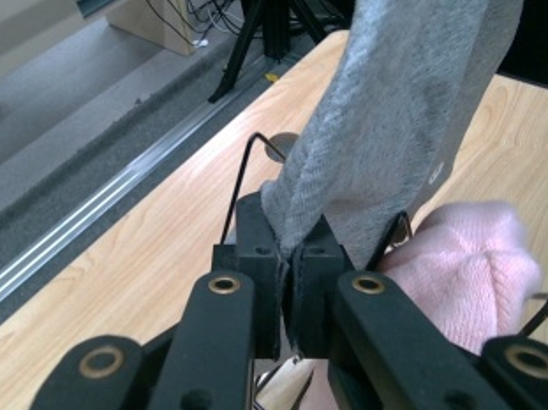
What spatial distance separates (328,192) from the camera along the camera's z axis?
0.299 ft

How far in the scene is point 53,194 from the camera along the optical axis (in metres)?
1.18

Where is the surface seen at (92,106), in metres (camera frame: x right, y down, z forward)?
(-0.708, -0.385, 1.421)

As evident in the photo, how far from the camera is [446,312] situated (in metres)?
0.15

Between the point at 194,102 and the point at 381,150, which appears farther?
the point at 194,102

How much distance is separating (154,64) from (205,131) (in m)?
0.49

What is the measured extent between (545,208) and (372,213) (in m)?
0.31

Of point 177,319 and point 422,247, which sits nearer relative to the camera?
point 422,247

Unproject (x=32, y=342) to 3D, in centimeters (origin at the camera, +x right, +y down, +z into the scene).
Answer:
(-22.0, 12.6, 32.7)

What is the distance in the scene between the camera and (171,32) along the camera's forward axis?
5.057 ft

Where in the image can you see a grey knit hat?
(390, 115)

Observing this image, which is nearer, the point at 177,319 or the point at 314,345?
the point at 314,345

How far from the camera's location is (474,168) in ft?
1.38

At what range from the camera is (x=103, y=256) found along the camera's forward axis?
377 mm

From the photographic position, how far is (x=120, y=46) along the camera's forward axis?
1.66 m

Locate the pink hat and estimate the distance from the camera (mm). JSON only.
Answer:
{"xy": [469, 264], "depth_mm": 152}

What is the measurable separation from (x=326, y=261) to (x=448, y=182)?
0.37 metres

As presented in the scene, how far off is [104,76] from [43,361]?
1.48m

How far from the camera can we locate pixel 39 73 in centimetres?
157.0
